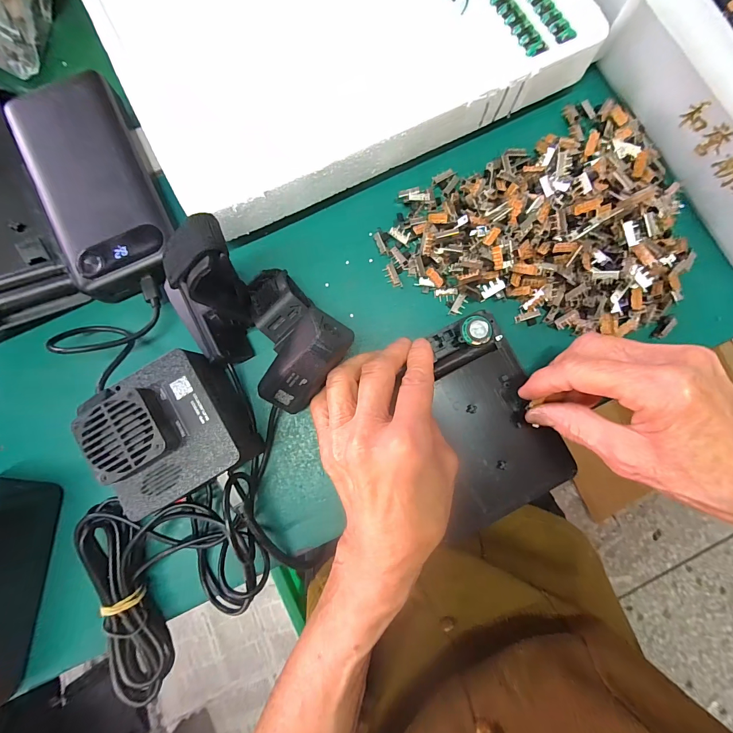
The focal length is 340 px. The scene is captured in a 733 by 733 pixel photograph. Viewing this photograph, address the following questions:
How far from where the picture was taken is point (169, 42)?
25.2 centimetres

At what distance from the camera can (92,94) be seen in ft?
0.796

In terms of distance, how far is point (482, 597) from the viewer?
29.7cm

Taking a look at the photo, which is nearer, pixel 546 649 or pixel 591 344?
pixel 591 344

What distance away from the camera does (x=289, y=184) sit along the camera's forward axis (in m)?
0.219

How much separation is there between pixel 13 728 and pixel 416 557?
970 millimetres

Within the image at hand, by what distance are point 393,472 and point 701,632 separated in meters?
1.377

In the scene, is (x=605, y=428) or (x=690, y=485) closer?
(x=690, y=485)

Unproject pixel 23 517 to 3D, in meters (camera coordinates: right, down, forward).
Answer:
(-0.203, 0.089, 0.202)

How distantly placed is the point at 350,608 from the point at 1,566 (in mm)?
198

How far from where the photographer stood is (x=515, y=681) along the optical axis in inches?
8.89

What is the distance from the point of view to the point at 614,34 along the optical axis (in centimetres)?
25.1

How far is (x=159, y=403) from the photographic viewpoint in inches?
7.47

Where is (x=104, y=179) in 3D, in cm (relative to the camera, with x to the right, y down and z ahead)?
(-17.9, -12.8, 23.3)

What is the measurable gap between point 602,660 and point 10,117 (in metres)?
0.545

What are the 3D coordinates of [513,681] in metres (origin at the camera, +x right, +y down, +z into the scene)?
(0.097, 0.208, 0.226)

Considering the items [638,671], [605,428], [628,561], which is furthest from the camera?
[628,561]

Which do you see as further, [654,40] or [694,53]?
[654,40]

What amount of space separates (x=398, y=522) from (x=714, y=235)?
320 millimetres

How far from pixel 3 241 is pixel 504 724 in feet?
1.456

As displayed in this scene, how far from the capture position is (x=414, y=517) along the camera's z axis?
0.599ft

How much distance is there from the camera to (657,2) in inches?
8.41

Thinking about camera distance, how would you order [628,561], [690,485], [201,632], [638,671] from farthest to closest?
[628,561] → [201,632] → [638,671] → [690,485]
